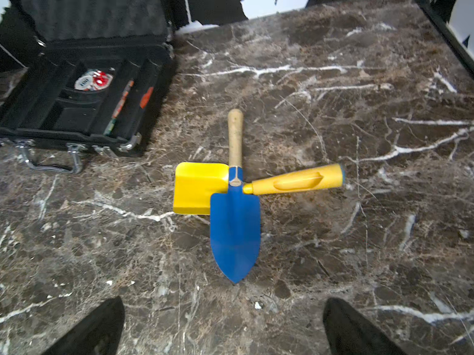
Do you know how far the fingertips are from the blue trowel seen at (235, 229)? Report lengths in mm.

146 mm

How far ahead of the fingertips is the yellow scoop seen at (197, 188), measured along the gripper's pointing direction? Report lengths in mm.

175 mm

Lateral offset, tool tip to the yellow scoop seen at (197, 188)? Report lengths in mm.

left 33 mm

